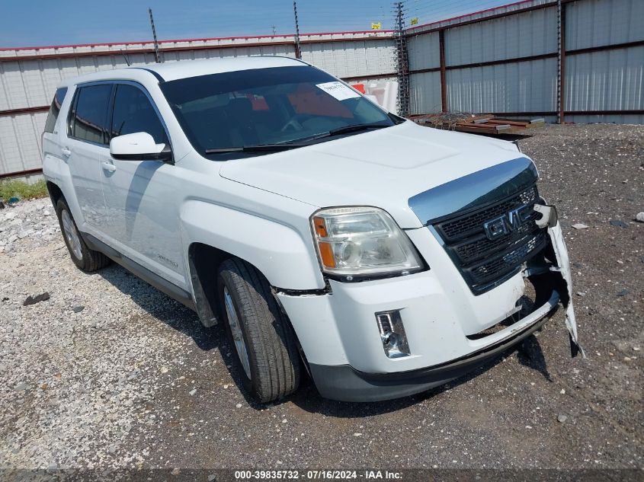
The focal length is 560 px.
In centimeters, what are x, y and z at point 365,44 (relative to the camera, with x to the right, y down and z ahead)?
(130, -587, 1658)

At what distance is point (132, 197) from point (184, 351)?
1.14m

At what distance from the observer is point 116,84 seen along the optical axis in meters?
4.34

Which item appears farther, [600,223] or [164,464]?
[600,223]

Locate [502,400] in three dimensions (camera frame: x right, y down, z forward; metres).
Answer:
(0.97, 0.86, 2.97)

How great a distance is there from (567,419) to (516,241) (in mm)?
916

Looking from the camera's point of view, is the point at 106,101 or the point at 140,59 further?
the point at 140,59

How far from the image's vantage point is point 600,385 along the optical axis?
2979 mm

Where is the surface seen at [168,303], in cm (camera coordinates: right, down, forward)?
(-135, 55, 488)

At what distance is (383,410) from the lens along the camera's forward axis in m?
3.04

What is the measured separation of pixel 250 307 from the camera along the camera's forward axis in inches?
113

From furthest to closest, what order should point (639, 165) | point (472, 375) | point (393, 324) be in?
point (639, 165) → point (472, 375) → point (393, 324)

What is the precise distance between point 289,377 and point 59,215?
13.7ft

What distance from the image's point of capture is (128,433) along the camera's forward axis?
3113 mm

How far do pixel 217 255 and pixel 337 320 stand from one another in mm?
1070

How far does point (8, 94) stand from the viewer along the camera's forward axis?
1211 centimetres

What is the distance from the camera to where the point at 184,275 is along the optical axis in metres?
3.52

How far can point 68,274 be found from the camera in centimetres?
607

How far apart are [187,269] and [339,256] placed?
4.12 feet

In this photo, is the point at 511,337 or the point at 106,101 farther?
the point at 106,101

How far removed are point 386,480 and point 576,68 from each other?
12.3 m

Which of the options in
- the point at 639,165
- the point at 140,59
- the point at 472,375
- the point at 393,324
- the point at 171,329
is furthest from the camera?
the point at 140,59

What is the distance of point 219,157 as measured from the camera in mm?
3242
